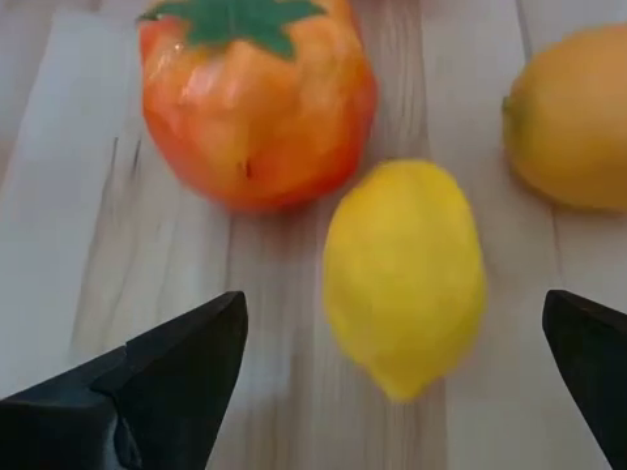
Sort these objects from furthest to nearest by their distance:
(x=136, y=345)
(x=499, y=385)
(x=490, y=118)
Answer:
(x=490, y=118) > (x=499, y=385) > (x=136, y=345)

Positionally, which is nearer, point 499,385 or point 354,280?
point 354,280

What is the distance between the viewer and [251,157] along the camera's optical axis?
121 mm

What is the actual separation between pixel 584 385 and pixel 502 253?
70 mm

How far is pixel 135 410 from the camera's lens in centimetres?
6.5

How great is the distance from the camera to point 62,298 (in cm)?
16.6

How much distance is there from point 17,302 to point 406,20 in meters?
0.199

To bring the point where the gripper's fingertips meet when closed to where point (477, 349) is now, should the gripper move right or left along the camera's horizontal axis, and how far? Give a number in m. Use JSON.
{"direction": "right", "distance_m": 0.034}

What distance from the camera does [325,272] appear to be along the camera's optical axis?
0.124 metres

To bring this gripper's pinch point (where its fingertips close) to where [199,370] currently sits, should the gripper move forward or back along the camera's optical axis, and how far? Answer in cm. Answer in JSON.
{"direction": "back", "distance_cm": 2.4}

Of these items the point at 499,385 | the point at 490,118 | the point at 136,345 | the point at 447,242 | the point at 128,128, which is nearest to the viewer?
the point at 136,345

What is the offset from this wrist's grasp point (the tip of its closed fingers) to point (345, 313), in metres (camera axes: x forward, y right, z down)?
(0.007, -0.013, 0.001)

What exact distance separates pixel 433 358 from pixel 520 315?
0.051 m

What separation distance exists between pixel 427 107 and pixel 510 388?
11.4 cm

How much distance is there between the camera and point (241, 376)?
0.480 ft

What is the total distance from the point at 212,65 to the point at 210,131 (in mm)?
17

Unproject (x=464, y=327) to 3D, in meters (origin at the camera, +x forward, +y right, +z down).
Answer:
(0.109, 0.040, 0.024)

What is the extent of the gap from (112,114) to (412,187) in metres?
0.144

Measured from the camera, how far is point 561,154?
0.393ft

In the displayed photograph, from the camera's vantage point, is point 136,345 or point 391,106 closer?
point 136,345

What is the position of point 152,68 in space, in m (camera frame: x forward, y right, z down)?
(0.124, -0.045, -0.047)

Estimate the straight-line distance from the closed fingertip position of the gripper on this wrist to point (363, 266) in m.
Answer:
0.015

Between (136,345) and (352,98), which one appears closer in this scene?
(136,345)

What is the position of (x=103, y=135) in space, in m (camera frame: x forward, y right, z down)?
(0.191, -0.089, -0.043)

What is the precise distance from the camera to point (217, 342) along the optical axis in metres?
0.090

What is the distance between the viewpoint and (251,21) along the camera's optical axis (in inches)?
4.78

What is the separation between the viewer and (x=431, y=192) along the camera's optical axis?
0.117 metres
